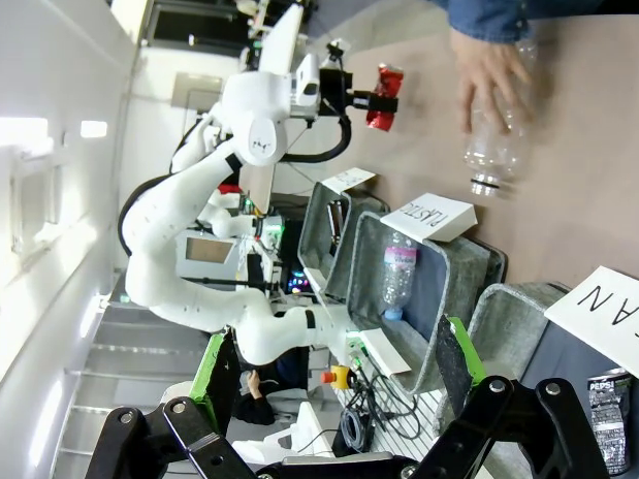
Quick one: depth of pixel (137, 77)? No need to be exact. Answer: About 503 cm
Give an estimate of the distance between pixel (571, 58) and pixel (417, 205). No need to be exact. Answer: About 33 cm
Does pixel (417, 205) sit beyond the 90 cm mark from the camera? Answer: No
